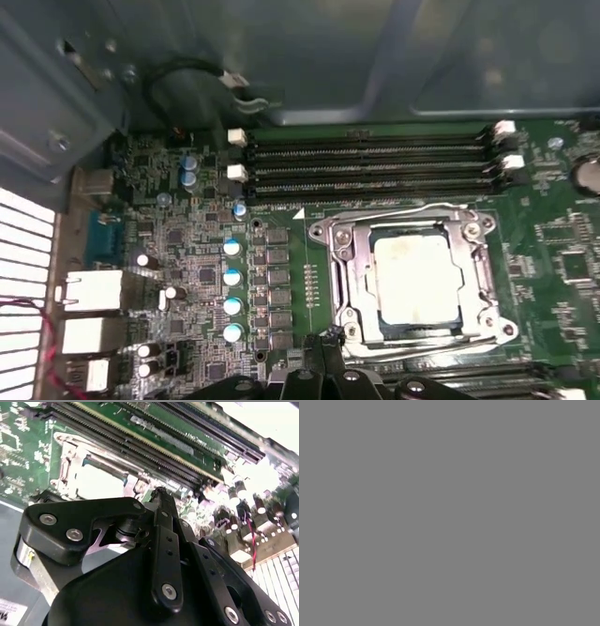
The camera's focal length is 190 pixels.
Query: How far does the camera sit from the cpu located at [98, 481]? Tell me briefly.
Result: 17.5cm from the camera.
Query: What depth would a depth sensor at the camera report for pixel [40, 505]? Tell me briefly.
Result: The depth is 7.8cm.
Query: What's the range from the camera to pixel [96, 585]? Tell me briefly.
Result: Estimated at 6.3cm.
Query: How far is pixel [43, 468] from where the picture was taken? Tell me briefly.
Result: Depth: 18.6cm.
